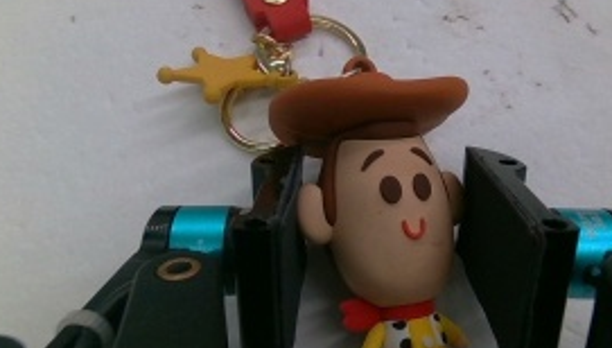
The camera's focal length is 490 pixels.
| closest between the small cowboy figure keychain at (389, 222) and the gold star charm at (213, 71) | the small cowboy figure keychain |
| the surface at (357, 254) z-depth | 7.7 cm |
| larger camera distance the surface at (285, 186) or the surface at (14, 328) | the surface at (14, 328) |
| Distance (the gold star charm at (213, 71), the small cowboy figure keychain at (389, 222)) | 6.9 cm |
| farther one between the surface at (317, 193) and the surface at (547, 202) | the surface at (547, 202) |
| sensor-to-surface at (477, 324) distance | 9.4 cm |
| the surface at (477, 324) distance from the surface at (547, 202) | 3.6 cm |
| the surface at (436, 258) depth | 7.8 cm |
